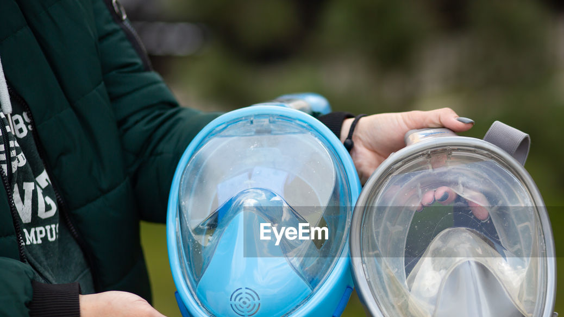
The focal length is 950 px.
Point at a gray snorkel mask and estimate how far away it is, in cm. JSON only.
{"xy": [456, 261], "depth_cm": 89.7}
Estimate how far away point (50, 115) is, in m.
0.95
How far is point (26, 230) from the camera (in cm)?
91.8
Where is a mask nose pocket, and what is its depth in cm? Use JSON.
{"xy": [468, 304], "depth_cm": 87.2}
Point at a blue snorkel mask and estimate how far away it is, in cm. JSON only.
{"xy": [263, 223], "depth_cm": 92.8}
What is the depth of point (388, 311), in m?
0.89
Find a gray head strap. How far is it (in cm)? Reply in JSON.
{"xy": [509, 140], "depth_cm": 90.6}
